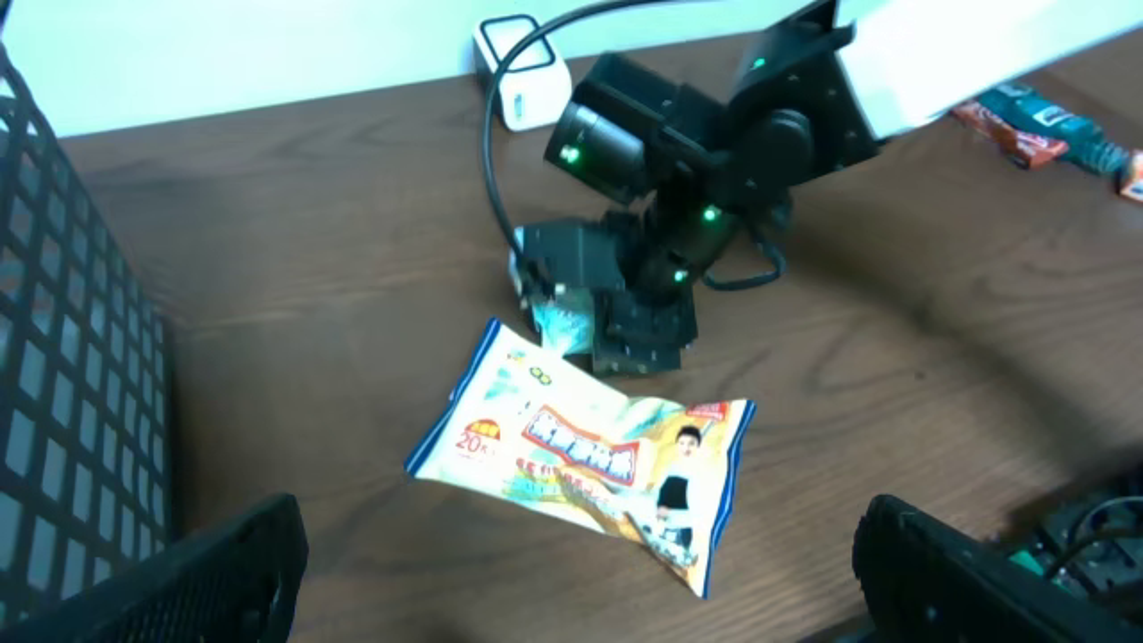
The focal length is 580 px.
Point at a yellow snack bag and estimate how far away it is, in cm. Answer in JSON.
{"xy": [613, 461], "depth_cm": 41.4}
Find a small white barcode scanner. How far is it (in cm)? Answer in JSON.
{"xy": [533, 97], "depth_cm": 65.7}
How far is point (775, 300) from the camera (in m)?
0.544
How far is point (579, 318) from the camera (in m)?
0.448
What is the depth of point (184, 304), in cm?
49.5
